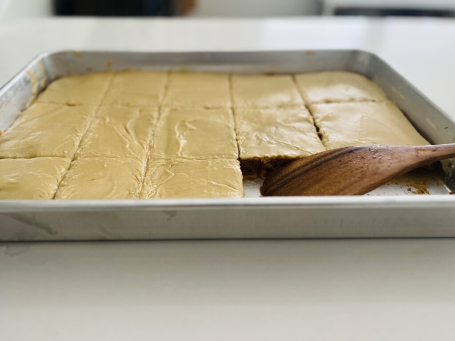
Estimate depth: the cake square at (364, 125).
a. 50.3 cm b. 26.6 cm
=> a.
